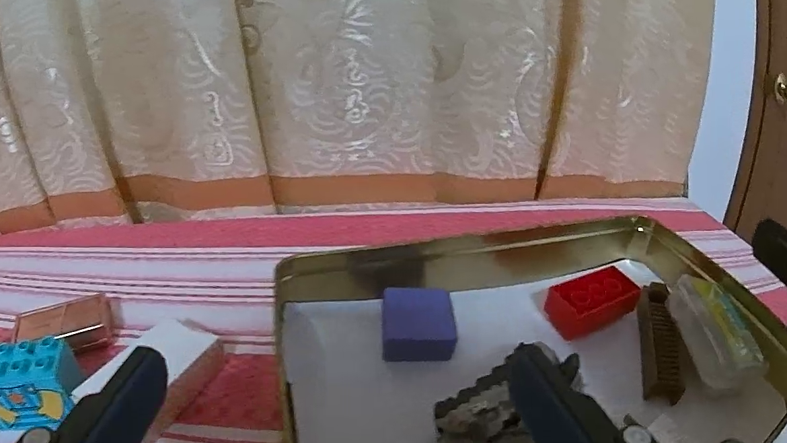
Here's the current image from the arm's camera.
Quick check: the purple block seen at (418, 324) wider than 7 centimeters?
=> No
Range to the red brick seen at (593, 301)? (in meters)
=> 0.214 meters
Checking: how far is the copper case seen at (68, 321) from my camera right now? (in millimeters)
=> 222 millimeters
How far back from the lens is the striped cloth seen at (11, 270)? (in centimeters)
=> 30.2 centimeters
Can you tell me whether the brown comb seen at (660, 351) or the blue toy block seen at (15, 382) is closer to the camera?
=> The blue toy block
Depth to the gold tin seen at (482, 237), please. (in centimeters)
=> 24.8 centimeters
